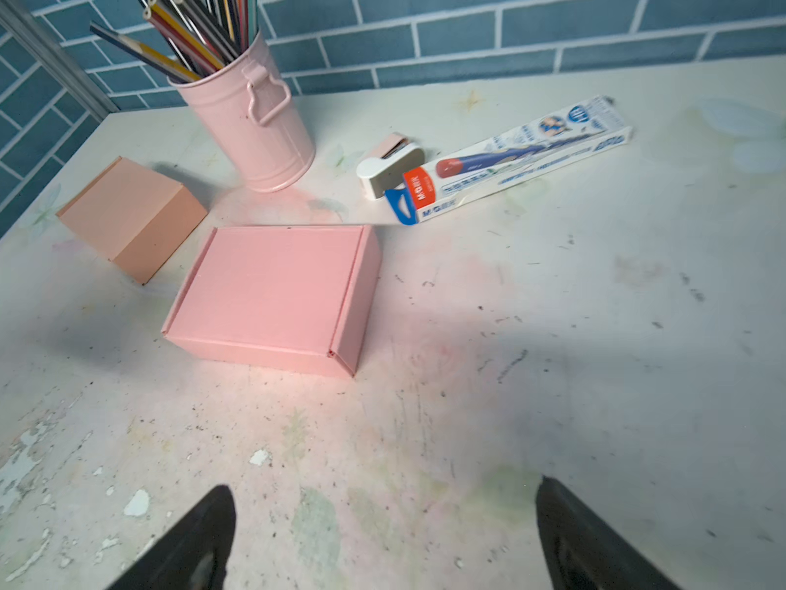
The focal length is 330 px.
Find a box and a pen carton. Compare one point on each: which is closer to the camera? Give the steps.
Box: at (134, 214), depth ≈ 35.5 cm
Pen carton: at (586, 128), depth ≈ 28.2 cm
Compare the depths: 28.2 < 35.5
Answer: pen carton
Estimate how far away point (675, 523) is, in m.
0.169
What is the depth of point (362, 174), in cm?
31.1
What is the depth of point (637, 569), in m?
0.064
